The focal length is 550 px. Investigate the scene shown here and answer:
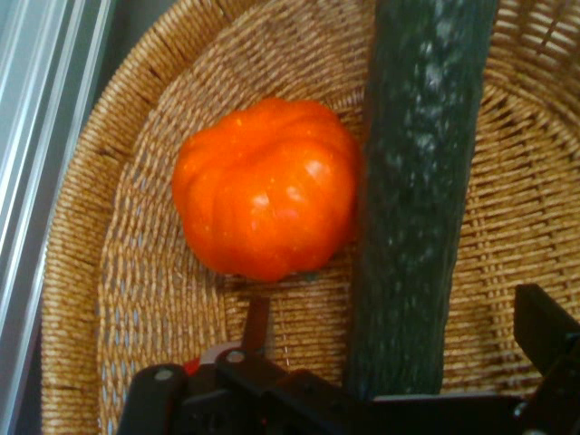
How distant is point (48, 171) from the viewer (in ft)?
1.480

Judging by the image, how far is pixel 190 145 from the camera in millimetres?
220

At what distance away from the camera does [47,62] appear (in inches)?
18.04

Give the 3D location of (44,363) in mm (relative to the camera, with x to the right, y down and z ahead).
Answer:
(-90, 54, 202)

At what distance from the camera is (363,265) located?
0.187 meters

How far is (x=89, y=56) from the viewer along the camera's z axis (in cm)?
48.4

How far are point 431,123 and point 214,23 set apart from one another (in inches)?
4.53

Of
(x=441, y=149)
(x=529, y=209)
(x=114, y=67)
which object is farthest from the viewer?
(x=114, y=67)

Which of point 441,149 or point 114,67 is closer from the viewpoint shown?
point 441,149

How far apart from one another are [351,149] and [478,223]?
67 millimetres

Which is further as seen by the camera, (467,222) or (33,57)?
(33,57)

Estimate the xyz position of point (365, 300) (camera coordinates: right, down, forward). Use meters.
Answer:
(0.025, 0.028, 0.185)

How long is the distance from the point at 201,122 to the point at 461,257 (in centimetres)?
13.4

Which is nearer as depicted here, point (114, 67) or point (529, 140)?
point (529, 140)

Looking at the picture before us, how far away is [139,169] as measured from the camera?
0.247 meters

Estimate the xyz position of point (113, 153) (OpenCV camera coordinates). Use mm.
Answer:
(-75, -27, 235)

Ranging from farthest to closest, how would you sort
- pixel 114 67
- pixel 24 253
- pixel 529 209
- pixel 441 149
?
pixel 114 67
pixel 24 253
pixel 529 209
pixel 441 149

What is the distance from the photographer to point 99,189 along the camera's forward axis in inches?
9.11

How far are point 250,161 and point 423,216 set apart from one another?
67mm

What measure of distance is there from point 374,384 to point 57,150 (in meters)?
0.370

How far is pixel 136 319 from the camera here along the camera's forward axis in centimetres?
24.2

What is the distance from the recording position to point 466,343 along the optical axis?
0.221m
